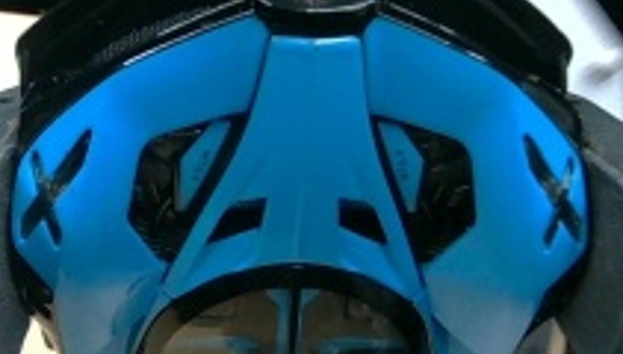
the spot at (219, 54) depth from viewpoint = 0.07 meters
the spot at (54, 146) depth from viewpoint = 0.07 meters
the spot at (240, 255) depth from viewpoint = 0.08 meters
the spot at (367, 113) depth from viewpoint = 0.07 meters
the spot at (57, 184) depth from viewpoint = 0.07 meters
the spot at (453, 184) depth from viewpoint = 0.08 meters
